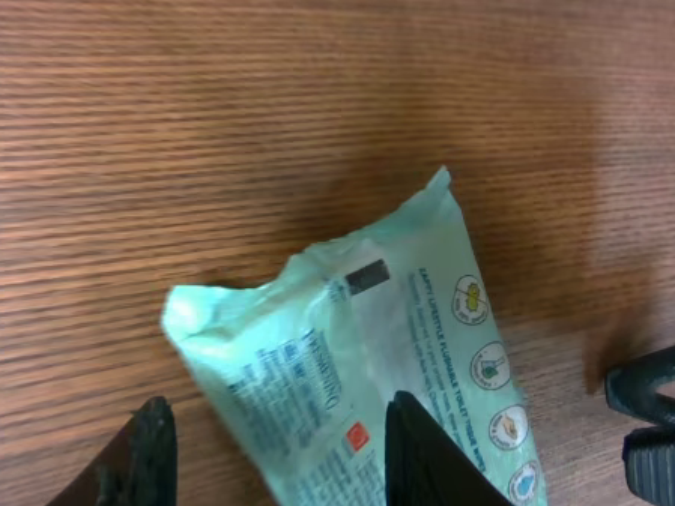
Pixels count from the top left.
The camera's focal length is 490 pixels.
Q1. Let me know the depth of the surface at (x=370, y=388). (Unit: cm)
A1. Approximately 11.5 cm

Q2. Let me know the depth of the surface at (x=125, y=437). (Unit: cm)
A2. Approximately 6.9 cm

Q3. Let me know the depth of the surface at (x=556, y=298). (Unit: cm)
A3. Approximately 17.7 cm

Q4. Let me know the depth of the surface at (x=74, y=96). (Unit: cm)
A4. Approximately 10.5 cm

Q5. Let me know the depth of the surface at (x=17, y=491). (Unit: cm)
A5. Approximately 10.6 cm

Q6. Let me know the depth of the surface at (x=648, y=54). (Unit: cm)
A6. Approximately 18.7 cm

